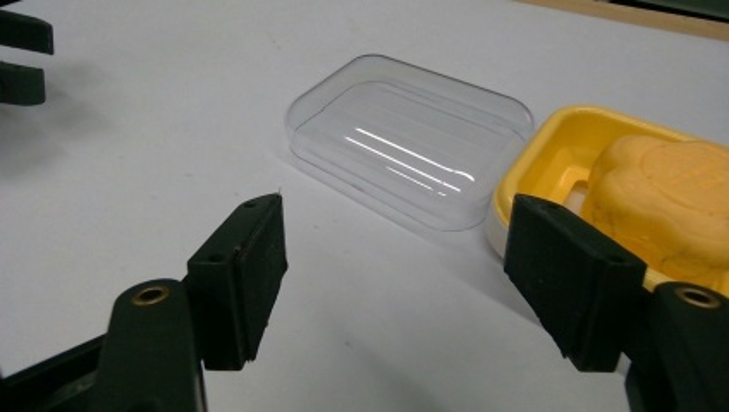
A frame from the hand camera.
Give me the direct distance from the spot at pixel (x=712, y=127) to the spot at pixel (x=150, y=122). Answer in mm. 359 millimetres
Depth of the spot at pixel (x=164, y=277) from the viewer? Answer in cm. 17.7 centimetres
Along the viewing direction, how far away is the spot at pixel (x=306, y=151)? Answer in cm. 22.8 centimetres
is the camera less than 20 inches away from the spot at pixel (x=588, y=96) yes
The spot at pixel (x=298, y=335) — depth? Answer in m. 0.155 metres
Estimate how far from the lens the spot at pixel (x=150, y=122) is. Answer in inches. 10.1 inches
